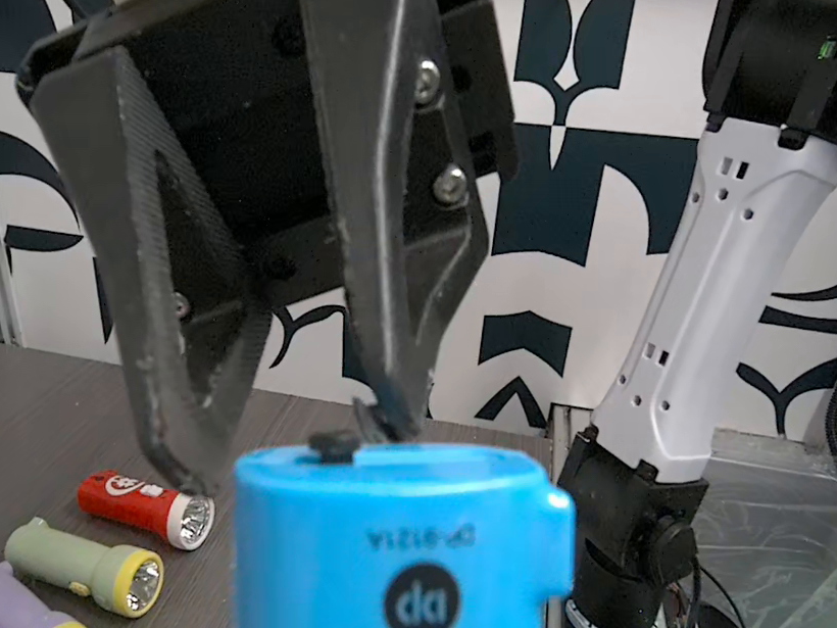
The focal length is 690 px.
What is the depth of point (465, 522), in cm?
6.9
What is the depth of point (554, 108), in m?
0.67
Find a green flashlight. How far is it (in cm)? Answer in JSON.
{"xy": [111, 574], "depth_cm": 49.3}
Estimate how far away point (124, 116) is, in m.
0.12
